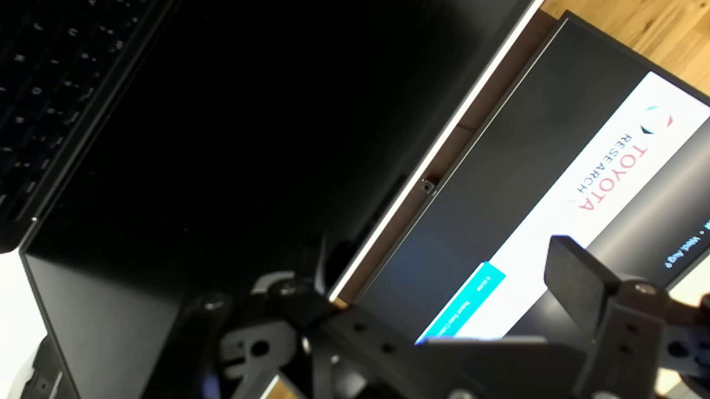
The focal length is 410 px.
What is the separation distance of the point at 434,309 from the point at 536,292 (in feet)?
1.116

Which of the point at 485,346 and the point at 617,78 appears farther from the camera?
the point at 617,78

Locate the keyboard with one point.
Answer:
(39, 93)

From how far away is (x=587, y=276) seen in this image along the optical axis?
129 millimetres

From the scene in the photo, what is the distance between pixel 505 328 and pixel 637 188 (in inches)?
22.86

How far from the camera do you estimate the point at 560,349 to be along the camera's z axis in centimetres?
9.4

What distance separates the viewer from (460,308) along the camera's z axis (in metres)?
1.384

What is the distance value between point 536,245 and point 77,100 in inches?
49.60

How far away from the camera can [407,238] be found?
1.445m

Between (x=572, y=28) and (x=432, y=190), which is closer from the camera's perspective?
(x=572, y=28)

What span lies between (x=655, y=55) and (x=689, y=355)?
4.657 ft

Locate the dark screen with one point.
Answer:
[249,132]

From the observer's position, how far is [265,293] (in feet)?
0.375

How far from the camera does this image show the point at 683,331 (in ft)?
0.365

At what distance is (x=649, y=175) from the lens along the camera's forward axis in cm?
114.4

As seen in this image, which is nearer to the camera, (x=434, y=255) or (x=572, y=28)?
(x=572, y=28)

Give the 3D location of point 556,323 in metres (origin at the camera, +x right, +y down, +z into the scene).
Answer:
(0.619, 0.387, 1.277)

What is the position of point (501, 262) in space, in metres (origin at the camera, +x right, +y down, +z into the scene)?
(0.460, 0.202, 1.316)

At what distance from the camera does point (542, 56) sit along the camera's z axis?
1.202m
